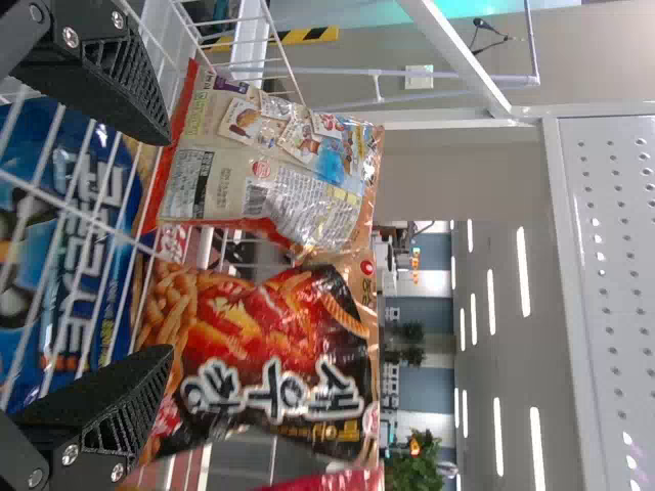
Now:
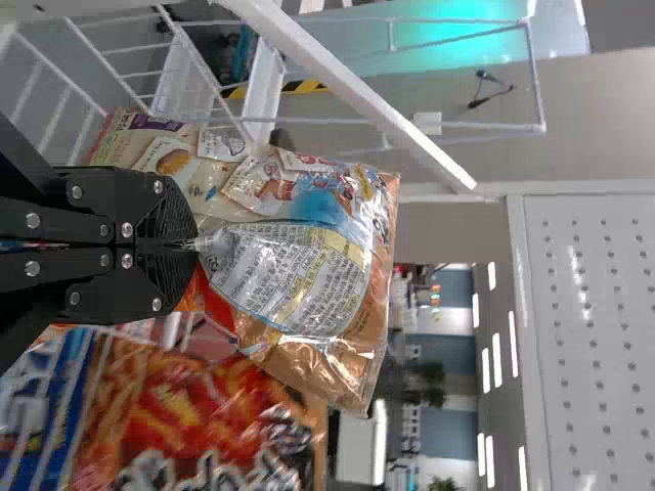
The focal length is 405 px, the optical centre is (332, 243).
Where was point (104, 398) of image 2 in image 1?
[158, 313]
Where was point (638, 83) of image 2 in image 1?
[630, 35]
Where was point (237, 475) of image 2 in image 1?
[300, 381]
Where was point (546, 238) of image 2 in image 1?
[582, 158]
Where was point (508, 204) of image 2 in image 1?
[543, 125]
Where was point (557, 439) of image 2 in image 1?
[597, 341]
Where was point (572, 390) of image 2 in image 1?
[611, 297]
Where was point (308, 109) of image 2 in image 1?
[296, 62]
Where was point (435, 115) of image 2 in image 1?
[427, 67]
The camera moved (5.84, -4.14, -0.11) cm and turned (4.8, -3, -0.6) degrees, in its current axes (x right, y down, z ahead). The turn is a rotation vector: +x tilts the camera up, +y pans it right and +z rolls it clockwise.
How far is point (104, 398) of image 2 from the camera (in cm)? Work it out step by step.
Match in image 1: (158, 313)
Lens distortion: small
Corrected for the turn = (158, 313) rotated by (-4.8, 3, 0.6) degrees = (179, 345)
Disparity in x = 179 - 104 = 75 px
Pixels from centre = 179 - 332 = -153 px
Depth = (focal length * move right - pixels from centre * move ahead) / disparity = (405 * 5.84 - (-153) * (-0.11)) / 75 = (2365.2 - 16.83) / 75 = 2348.37 / 75 = 31.3 cm
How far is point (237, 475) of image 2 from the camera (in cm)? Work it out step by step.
Match in image 1: (300, 381)
Lens distortion: small
Corrected for the turn = (300, 381) rotated by (-4.8, 3, 0.6) degrees = (319, 419)
Disparity in x = 319 - 237 = 82 px
Pixels from centre = 319 - 332 = -13 px
Depth = (focal length * move right - pixels from centre * move ahead) / disparity = (405 * 5.84 - (-13) * (-0.11)) / 82 = (2365.2 - 1.43) / 82 = 2363.77 / 82 = 28.8 cm
